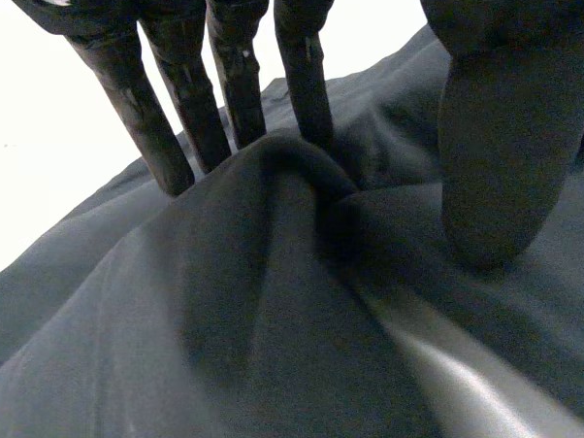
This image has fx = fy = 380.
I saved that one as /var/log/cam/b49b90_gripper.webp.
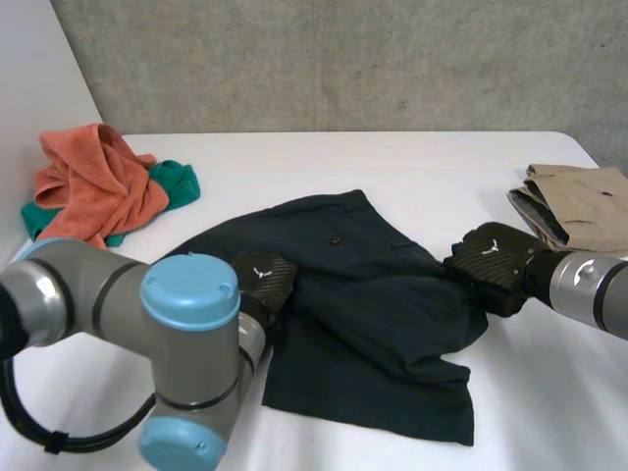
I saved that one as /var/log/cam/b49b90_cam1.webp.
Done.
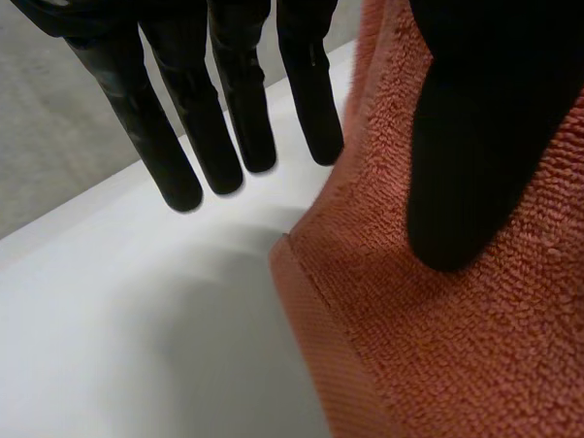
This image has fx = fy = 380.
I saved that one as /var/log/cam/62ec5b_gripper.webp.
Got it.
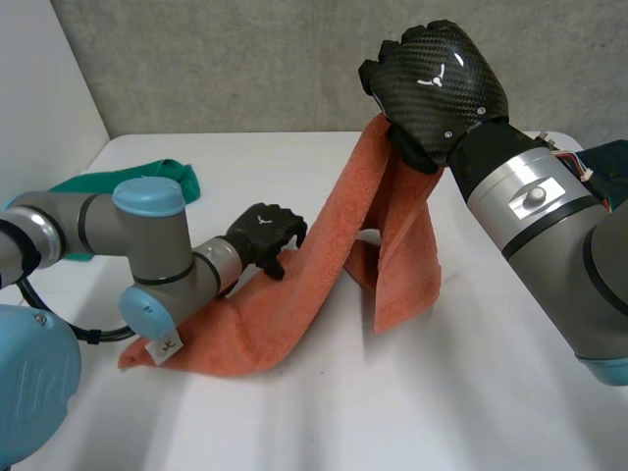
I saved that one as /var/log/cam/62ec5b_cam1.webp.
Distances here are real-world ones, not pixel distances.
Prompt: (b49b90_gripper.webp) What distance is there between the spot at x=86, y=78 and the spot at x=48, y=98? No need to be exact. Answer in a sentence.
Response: The spot at x=48, y=98 lies at a distance from the spot at x=86, y=78 of about 0.06 meters.

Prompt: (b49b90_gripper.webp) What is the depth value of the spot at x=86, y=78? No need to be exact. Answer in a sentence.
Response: The spot at x=86, y=78 is at a depth of 0.59 meters.

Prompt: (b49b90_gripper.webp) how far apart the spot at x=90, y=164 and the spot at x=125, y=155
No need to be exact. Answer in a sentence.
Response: The distance separating the spot at x=90, y=164 and the spot at x=125, y=155 is roughly 0.06 meters.

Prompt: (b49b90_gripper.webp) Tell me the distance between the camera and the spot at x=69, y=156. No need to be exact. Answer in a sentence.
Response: As far as I can tell, the spot at x=69, y=156 is 0.61 meters from the camera.

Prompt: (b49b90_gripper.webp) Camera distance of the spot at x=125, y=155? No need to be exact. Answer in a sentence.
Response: Looking through the camera, the spot at x=125, y=155 is about 0.65 meters away.

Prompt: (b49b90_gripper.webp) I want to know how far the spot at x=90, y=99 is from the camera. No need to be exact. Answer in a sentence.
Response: The range from the camera to the spot at x=90, y=99 is 0.60 meters.

